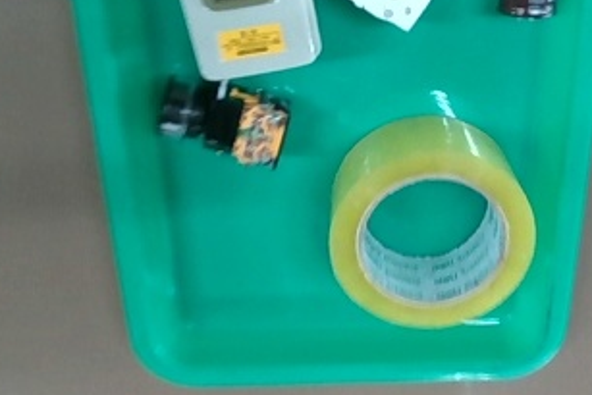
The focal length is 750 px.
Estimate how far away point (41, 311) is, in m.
0.471
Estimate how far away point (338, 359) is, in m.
0.469
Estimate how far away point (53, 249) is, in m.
0.452
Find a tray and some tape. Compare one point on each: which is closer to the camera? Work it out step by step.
Tray: pixel (236, 301), depth ≈ 47.1 cm
Tape: pixel (438, 291), depth ≈ 42.7 cm
Compare the depths: 42.7 < 47.1
Answer: tape
